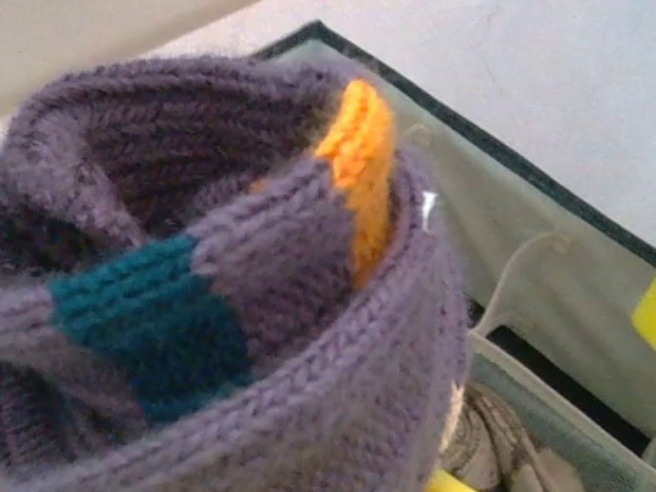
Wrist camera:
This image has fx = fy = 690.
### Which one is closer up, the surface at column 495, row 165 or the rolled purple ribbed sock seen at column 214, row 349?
The rolled purple ribbed sock seen at column 214, row 349.

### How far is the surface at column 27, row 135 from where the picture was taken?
6.3 centimetres.

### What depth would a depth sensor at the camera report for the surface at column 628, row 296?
29.5 centimetres.

